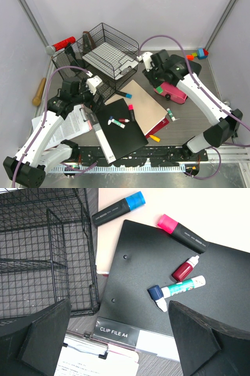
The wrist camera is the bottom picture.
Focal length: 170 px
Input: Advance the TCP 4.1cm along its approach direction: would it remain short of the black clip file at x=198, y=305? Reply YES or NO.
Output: YES
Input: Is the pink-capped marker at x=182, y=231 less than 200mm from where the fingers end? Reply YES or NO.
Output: NO
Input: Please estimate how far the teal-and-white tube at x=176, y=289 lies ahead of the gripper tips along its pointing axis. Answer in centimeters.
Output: about 10.7cm
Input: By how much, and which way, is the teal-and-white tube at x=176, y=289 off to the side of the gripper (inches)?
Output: 4.1in to the right
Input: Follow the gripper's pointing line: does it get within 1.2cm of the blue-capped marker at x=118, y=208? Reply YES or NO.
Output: NO
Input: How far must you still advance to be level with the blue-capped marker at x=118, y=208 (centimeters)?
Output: about 23.0cm
